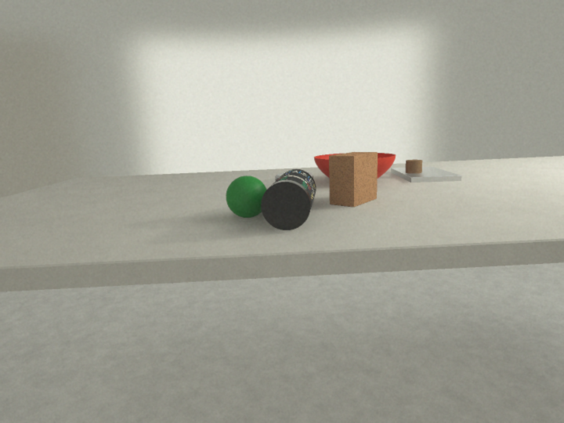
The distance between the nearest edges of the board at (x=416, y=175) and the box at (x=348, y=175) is 21cm.
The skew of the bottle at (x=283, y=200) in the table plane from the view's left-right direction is 82 degrees.
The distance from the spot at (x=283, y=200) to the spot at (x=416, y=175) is 51cm.
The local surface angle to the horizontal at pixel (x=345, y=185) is 90 degrees.
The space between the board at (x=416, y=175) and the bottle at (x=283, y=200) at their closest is 30cm.
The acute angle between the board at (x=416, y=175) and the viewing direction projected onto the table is 3 degrees.
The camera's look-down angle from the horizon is 13 degrees.
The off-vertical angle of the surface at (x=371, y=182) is 0 degrees.
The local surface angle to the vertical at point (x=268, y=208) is 0 degrees.
